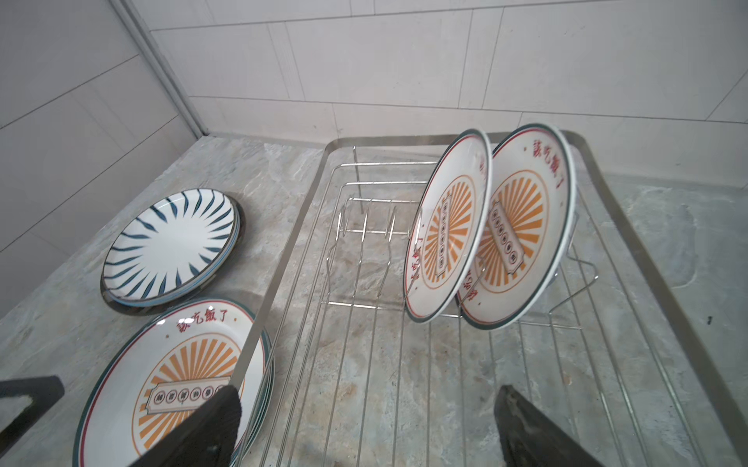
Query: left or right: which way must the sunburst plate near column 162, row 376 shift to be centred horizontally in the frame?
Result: right
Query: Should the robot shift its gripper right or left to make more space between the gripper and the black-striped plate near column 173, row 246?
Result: right
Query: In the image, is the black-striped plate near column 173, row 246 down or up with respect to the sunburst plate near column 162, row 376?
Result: up
